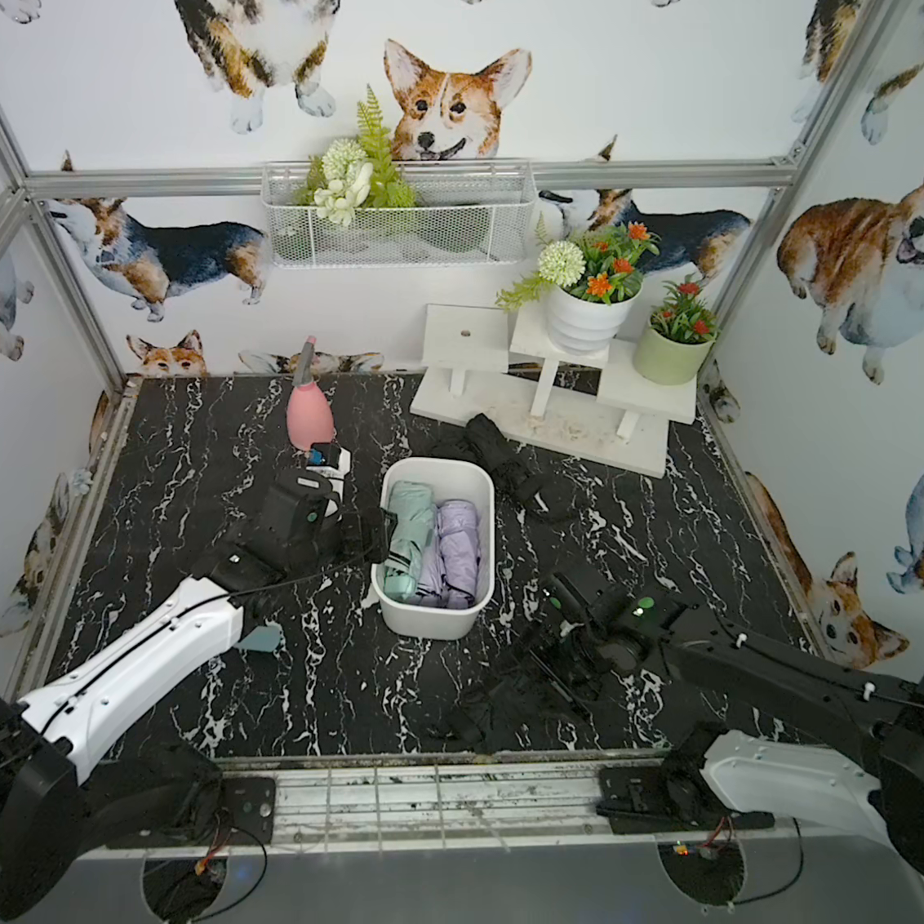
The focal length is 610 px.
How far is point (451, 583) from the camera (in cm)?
90.0
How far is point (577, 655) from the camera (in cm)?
70.5
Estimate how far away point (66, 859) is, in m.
0.44
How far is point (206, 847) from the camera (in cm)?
72.5
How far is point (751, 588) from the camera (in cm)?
95.0
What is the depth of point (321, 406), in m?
1.08
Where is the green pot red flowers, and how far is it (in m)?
(673, 344), 0.937 m
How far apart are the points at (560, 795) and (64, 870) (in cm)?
57.7
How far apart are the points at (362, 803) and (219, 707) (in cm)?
22.8
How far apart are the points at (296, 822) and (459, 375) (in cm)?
75.7
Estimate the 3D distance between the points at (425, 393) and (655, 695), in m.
0.63
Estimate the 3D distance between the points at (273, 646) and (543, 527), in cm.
46.8
